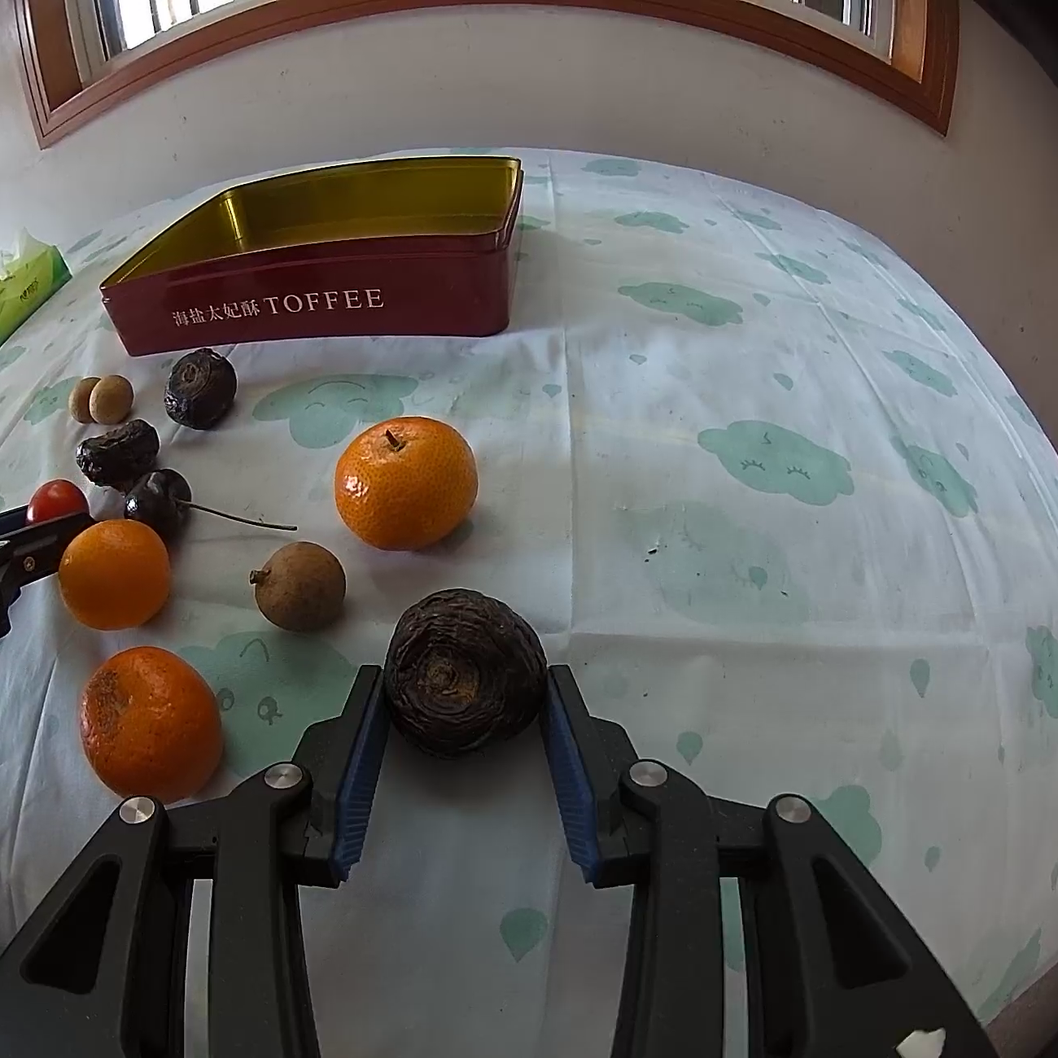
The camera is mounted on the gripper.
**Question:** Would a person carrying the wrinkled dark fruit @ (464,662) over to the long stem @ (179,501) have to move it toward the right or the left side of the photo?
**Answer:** Left.

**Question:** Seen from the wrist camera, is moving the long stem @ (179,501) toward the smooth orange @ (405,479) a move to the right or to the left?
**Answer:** Right.

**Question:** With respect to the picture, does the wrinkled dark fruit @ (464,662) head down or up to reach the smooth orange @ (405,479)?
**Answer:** Up.

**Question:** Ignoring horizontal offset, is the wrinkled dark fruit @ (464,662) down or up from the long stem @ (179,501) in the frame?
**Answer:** Down.

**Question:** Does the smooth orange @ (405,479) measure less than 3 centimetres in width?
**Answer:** No.

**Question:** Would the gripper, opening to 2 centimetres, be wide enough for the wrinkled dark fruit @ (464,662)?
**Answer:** No.

